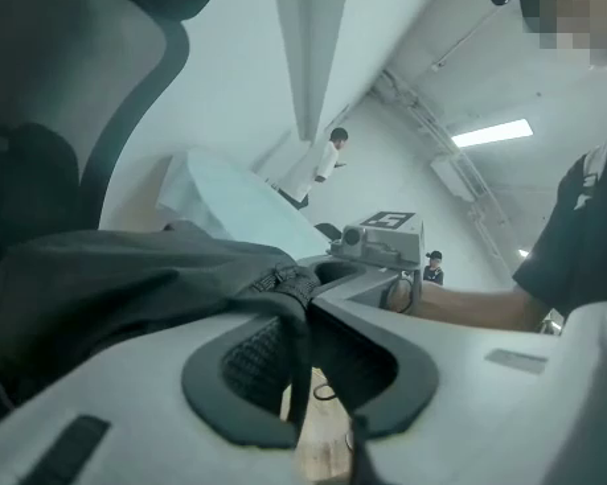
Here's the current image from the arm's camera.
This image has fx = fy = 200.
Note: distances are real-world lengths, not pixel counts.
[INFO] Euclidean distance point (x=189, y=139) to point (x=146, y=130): 9.8 in
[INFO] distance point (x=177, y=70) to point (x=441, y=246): 203.5 in
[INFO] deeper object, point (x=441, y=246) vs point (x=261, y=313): Point (x=441, y=246)
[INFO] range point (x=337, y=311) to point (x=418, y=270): 5.6 in
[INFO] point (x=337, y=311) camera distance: 3.7 in
